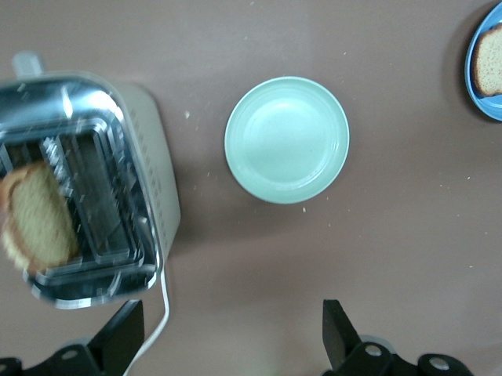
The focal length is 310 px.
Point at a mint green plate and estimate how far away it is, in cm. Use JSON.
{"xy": [286, 135], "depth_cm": 49.4}
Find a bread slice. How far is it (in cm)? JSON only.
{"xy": [39, 238], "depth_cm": 29.7}
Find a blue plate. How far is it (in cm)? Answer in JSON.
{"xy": [490, 105], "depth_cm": 51.3}
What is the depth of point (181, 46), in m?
0.448
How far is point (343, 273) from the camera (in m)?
0.586
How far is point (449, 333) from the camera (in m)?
0.658
